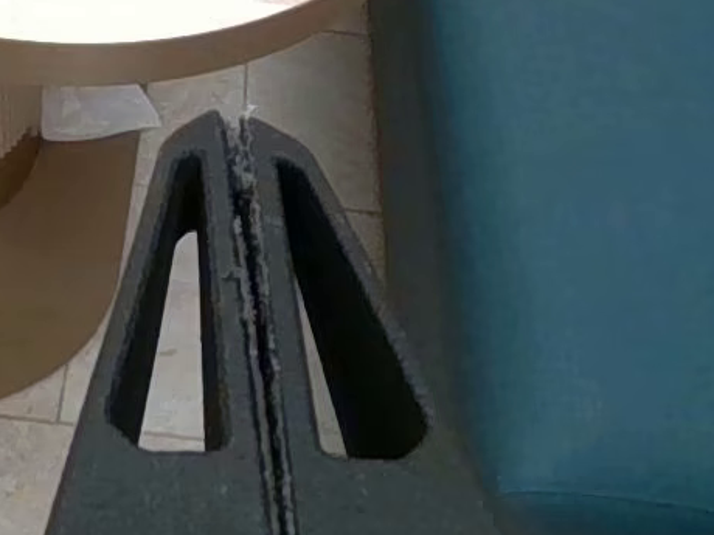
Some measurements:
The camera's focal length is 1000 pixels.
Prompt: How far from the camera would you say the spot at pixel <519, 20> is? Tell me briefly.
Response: The z-distance from the camera to the spot at pixel <519, 20> is 87 cm.

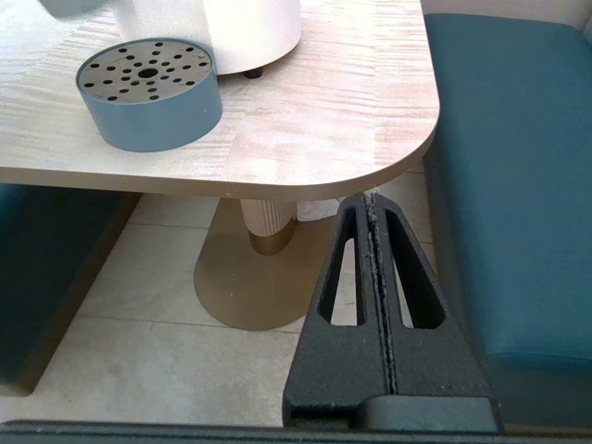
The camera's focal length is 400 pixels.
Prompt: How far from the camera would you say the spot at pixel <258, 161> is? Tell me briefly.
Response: The z-distance from the camera to the spot at pixel <258, 161> is 36 cm.

